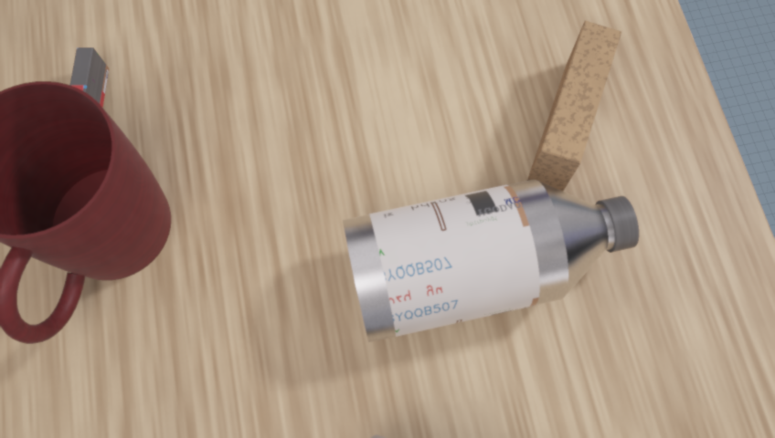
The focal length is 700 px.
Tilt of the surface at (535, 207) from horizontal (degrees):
16°
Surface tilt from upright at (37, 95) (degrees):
0°
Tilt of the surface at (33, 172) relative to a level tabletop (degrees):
86°
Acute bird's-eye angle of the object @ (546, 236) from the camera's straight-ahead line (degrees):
80°
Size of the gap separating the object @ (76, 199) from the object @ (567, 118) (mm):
217 mm
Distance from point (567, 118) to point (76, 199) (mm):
299 mm
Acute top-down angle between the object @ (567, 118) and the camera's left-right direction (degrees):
69°
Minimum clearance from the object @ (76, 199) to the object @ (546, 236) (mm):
106 mm
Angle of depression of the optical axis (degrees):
71°
